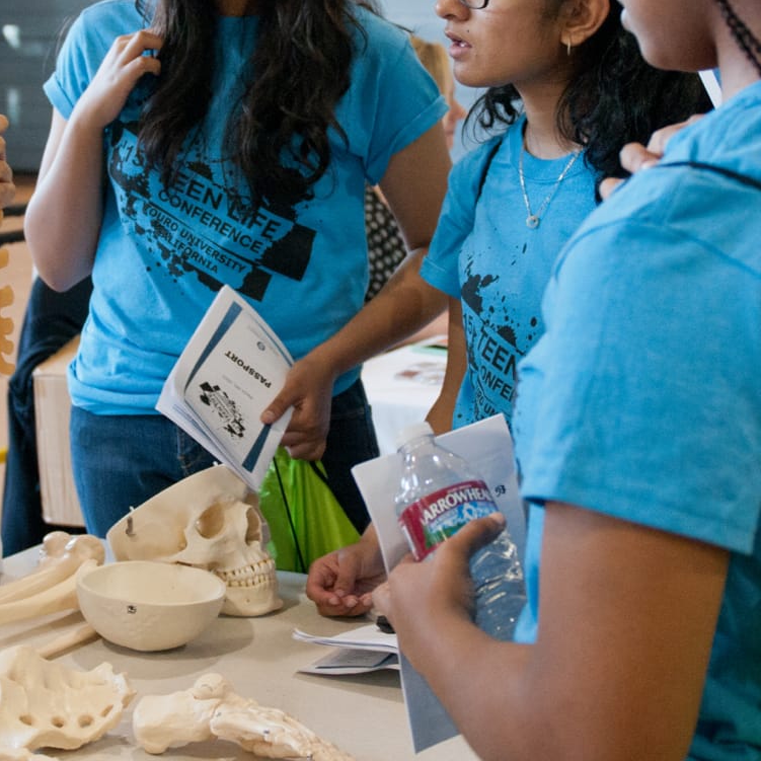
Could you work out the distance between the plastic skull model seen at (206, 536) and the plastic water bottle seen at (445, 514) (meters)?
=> About 0.57 m.
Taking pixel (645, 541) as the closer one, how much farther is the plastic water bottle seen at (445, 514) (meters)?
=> About 0.25 m.
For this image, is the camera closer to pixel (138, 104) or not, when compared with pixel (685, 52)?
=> No.
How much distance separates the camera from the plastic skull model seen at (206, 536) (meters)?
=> About 2.10 m.
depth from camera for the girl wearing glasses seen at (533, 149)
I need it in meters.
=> About 2.19 m.
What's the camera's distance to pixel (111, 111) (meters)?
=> About 2.33 m.
